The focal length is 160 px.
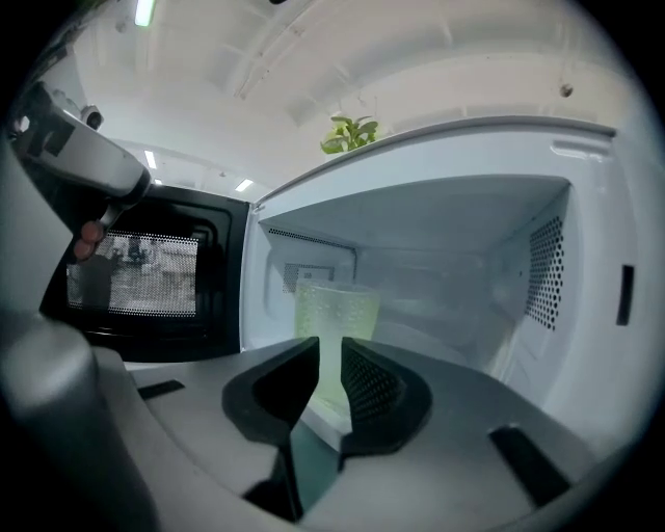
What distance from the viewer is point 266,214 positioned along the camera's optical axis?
190 mm

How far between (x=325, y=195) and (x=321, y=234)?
16.3cm

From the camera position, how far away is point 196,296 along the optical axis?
0.177 metres

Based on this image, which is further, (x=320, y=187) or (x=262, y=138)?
(x=262, y=138)

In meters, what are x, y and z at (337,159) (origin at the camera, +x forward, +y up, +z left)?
(0.105, 0.078, -0.003)

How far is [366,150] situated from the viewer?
90 mm

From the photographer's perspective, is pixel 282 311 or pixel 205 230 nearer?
pixel 205 230

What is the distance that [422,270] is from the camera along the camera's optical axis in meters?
0.295

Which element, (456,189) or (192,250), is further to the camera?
(192,250)

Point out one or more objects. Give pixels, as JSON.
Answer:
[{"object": "open white microwave", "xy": [582, 198]}]

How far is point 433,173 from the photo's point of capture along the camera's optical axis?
0.065 meters

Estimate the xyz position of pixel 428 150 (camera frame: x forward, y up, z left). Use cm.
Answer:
(6.5, 6.0, -5.0)

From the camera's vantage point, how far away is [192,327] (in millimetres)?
172

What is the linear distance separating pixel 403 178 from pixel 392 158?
0.016 metres

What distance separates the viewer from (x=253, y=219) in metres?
0.206

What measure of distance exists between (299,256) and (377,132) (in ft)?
0.757

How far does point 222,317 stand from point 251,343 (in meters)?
0.060

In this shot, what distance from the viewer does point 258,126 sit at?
7.006ft
